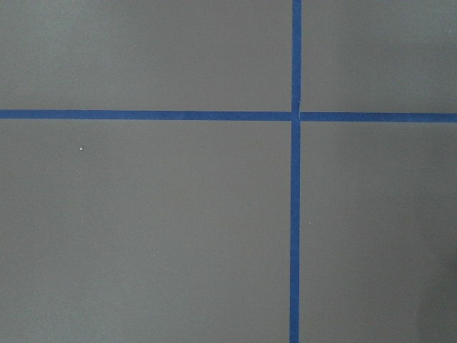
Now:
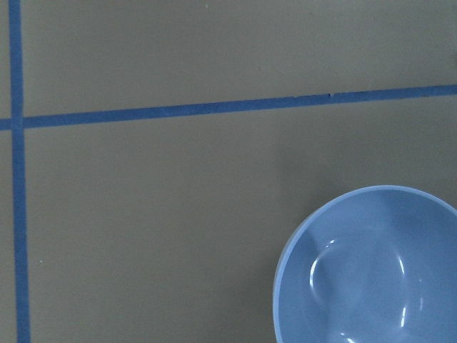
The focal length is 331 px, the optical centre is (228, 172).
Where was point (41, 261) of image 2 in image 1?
[309, 223]
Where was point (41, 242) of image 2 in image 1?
[310, 209]
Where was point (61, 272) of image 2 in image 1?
[324, 233]
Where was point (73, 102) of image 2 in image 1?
[339, 102]
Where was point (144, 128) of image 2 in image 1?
[395, 126]
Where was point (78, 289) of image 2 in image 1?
[336, 247]
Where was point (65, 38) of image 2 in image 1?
[335, 48]
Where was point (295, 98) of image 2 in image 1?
out of view
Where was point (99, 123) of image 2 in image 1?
[359, 120]
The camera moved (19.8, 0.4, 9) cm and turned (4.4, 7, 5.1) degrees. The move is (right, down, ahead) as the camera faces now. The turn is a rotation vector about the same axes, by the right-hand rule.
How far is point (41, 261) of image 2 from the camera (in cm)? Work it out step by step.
In image 1: (309, 223)
Lens distortion: small
With the camera's turn undone = (309, 223) rotated by (-4.4, -7, -5.1) degrees = (273, 242)
Parallax in x = 273 - 41 = 232 px
Pixels from centre = 273 - 228 = 45 px
Depth = (focal length × move right - pixels from centre × move ahead) / parallax = (331 × 19.8 - 45 × 9) / 232 = (6553.8 - 405) / 232 = 6148.8 / 232 = 26.5 cm
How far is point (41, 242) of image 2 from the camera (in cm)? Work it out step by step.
In image 1: (310, 209)
Lens distortion: small
With the camera's turn undone = (310, 209) rotated by (-4.4, -7, -5.1) degrees = (273, 228)
Parallax in x = 273 - 41 = 232 px
Pixels from centre = 273 - 228 = 45 px
Depth = (focal length × move right - pixels from centre × move ahead) / parallax = (331 × 19.8 - 45 × 9) / 232 = (6553.8 - 405) / 232 = 6148.8 / 232 = 26.5 cm
